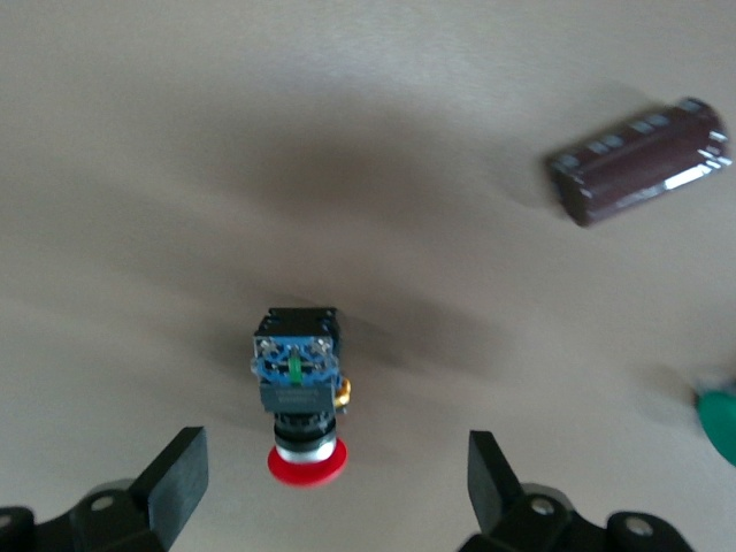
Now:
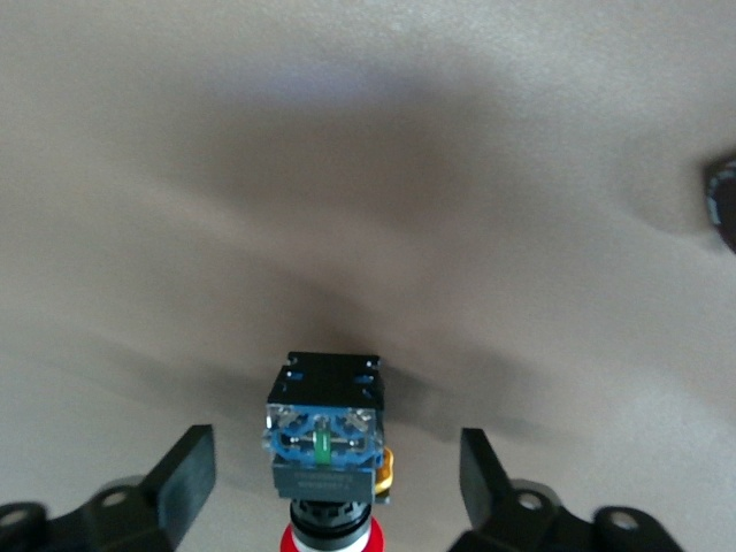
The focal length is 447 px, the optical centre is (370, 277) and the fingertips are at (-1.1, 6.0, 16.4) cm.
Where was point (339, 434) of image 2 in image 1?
[306, 358]
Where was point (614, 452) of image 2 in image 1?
[518, 374]
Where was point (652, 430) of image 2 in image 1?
[542, 355]
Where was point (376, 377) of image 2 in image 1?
[333, 320]
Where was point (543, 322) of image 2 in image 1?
[454, 276]
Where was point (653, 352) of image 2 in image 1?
[534, 295]
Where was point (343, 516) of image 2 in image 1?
[312, 425]
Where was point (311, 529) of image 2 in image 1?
[289, 436]
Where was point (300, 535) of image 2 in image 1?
[282, 442]
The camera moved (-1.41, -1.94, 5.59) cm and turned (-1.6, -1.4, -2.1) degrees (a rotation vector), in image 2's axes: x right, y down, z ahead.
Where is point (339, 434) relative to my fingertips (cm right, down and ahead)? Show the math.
Same point in image 1: (306, 358)
Lens distortion: small
Corrected for the turn = (306, 358) rotated by (1.6, 1.4, 2.1) degrees = (315, 343)
Disparity in y = 343 - 434 = -91 px
Pixels from centre = 343 - 277 = 66 px
Depth = (focal length · move down - pixels from centre · move ahead) / disparity = (447 · (-1.94) - 66 · 5.59) / (-91) = (-867.18 - 368.94) / (-91) = -1236.12 / (-91) = 13.6 cm
Right of the camera = (x - centre x) · depth / focal length = (339 - 370) · 13.6 / 447 = -0.9 cm
Down from the camera = (y - centre y) · depth / focal length = (434 - 277) · 13.6 / 447 = 4.8 cm
From the fingertips = (right, down, depth) - fingertips = (-0.9, 4.8, 13.6) - (-1.1, 6.0, 16.4) = (0.2, -1.2, -2.8) cm
Between the fingers? maybe
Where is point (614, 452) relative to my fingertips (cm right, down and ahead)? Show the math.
Same point in image 1: (518, 374)
Lens distortion: small
Corrected for the turn = (518, 374) rotated by (1.6, 1.4, 2.1) degrees = (526, 367)
Disparity in x = 526 - 614 = -88 px
Pixels from centre = 526 - 370 = 156 px
Depth = (focal length · move right - pixels from centre · move ahead) / disparity = (447 · (-1.41) - 156 · 5.59) / (-88) = (-630.27 - 872.04) / (-88) = -1502.31 / (-88) = 17.1 cm
Right of the camera = (x - centre x) · depth / focal length = (614 - 370) · 17.1 / 447 = 9.3 cm
Down from the camera = (y - centre y) · depth / focal length = (452 - 277) · 17.1 / 447 = 6.7 cm
From the fingertips = (right, down, depth) - fingertips = (9.3, 6.7, 17.1) - (-1.1, 6.0, 16.4) = (10.4, 0.7, 0.7) cm
Between the fingers? no
